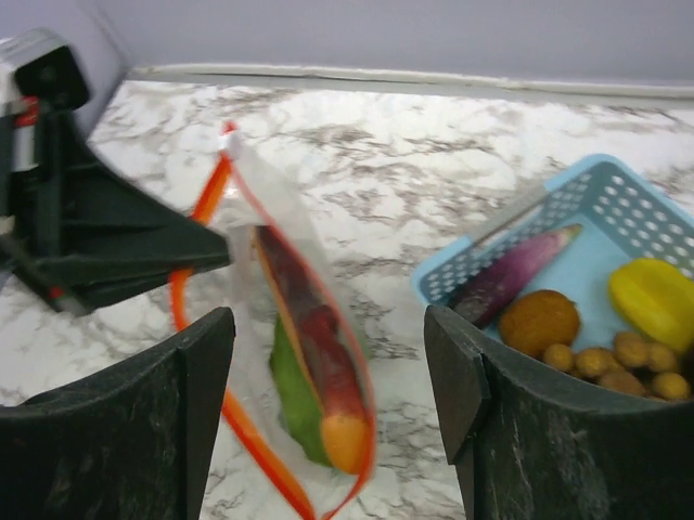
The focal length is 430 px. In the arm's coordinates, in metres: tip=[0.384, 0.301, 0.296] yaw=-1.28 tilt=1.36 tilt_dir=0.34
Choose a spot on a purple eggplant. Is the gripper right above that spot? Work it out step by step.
Purple eggplant: at (510, 271)
Where the gripper would land: (408, 415)
Gap right in the picture ≈ 0.105 m
Gap up in the picture ≈ 0.114 m
Picture right, in the arm's axes = (cos(yaw), sin(yaw)) = (cos(-1.28), sin(-1.28)) = (0.287, -0.958)
Picture up, in the arm's axes = (-sin(yaw), cos(yaw)) = (0.958, 0.287)
Move = gap right · picture right + gap up · picture up = 0.105 · (0.287, -0.958) + 0.114 · (0.958, 0.287) = (0.139, -0.068) m
Goal = tip + move = (0.384, 0.301) + (0.139, -0.068) = (0.523, 0.233) m
Distance to move = √(0.139² + (-0.068)²) = 0.155 m
Lined up (within 0.02 m)? 0.155 ≥ 0.02, so no
